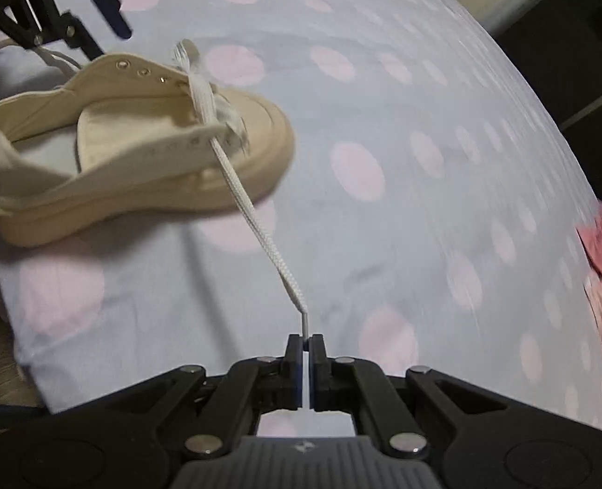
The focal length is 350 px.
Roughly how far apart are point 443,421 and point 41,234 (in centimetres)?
25.8

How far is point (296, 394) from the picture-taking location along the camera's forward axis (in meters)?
0.093

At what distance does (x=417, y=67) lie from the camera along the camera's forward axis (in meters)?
0.576

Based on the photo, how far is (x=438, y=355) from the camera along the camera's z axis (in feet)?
1.063

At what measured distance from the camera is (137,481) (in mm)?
43

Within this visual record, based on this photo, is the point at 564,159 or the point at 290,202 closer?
the point at 290,202

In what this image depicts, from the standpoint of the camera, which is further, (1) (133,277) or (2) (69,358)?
(1) (133,277)

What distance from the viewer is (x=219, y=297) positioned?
25.3 cm

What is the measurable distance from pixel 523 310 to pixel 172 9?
25.32 inches

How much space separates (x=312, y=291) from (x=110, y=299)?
161 millimetres

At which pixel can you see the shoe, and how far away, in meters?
[126,165], 0.175 meters

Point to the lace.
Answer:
(247, 207)

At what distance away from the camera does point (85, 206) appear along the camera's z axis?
205 millimetres

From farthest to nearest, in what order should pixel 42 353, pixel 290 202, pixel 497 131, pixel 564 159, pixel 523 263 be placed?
1. pixel 564 159
2. pixel 497 131
3. pixel 523 263
4. pixel 290 202
5. pixel 42 353

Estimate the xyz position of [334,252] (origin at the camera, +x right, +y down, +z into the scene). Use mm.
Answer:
(31, 7, 315)

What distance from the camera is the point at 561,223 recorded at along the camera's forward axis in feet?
2.215

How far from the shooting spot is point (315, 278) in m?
0.295

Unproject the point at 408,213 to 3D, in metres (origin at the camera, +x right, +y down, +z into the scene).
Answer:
(0.123, -0.037, 0.385)

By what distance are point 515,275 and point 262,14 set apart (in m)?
0.539
